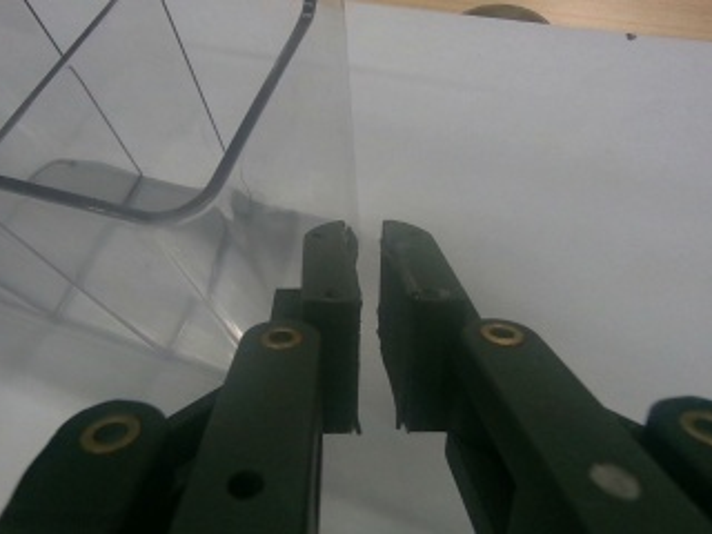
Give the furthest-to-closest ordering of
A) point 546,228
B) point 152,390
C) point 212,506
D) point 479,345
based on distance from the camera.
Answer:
point 546,228 > point 152,390 > point 479,345 > point 212,506

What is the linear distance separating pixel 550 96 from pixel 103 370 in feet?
0.60

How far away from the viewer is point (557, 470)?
4.7 centimetres

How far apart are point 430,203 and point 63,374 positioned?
12.8cm

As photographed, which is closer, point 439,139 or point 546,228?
point 546,228

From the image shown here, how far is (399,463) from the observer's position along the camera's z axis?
0.413 ft

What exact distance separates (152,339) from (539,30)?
0.641 feet

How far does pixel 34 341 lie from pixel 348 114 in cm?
13.3

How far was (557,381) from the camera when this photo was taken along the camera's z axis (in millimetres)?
60

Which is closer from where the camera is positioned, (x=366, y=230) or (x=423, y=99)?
(x=366, y=230)

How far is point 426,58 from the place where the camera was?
0.661ft

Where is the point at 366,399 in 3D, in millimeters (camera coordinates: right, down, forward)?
(3, 36, 133)

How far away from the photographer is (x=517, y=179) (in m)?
0.17

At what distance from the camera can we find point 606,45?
20.1 cm

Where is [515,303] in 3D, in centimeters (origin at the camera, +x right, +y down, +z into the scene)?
(4.7, 1.1, 14.6)

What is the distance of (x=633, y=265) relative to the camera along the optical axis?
0.495ft

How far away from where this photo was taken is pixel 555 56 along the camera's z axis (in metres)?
0.20
